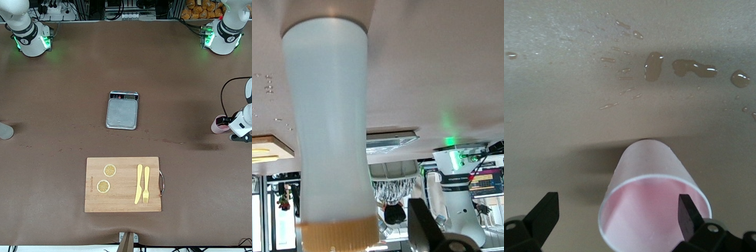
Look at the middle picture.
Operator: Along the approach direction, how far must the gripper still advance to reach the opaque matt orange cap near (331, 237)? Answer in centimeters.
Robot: 1.4 cm
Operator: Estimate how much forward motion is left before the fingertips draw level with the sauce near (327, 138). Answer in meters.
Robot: 0.039 m
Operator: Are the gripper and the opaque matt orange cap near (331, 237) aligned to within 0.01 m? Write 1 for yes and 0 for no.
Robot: 0
